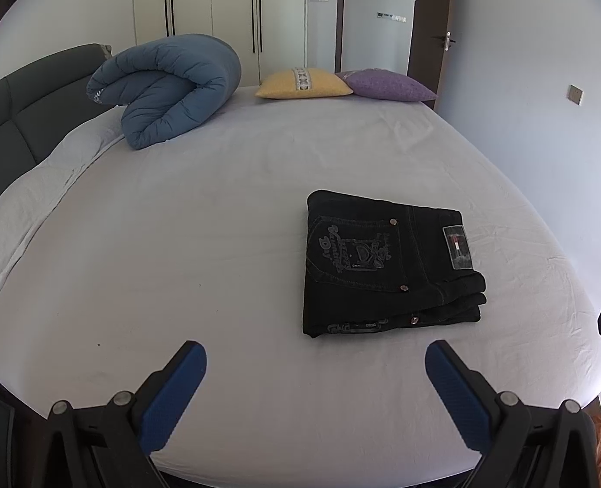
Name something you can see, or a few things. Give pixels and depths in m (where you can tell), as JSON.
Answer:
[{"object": "rolled blue quilted duvet", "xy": [165, 94], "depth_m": 0.791}, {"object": "white bed sheet", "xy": [185, 245], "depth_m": 0.426}, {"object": "pillow", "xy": [21, 220]}, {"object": "headboard", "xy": [16, 107]}, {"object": "folded black denim pants", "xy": [390, 263], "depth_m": 0.328}]

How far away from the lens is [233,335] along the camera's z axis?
30.0cm

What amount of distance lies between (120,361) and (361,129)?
0.819 m

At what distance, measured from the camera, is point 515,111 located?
1.096 meters

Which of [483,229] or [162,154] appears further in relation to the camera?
[162,154]

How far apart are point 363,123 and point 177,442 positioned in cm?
90.2

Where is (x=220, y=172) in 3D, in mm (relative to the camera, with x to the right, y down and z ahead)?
(-189, -169, 602)

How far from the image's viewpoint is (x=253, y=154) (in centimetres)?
65.9

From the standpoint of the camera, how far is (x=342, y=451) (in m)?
0.193

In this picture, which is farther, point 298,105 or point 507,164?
point 507,164

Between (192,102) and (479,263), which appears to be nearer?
(479,263)

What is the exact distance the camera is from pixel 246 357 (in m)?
0.278

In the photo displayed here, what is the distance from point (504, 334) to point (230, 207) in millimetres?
494

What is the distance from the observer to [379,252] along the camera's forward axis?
1.117ft

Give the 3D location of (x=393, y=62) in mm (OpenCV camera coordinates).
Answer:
(1081, -2222, 2572)

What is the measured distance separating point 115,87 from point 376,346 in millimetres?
1274

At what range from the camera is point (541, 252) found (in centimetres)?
35.6

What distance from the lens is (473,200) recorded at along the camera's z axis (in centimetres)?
47.2
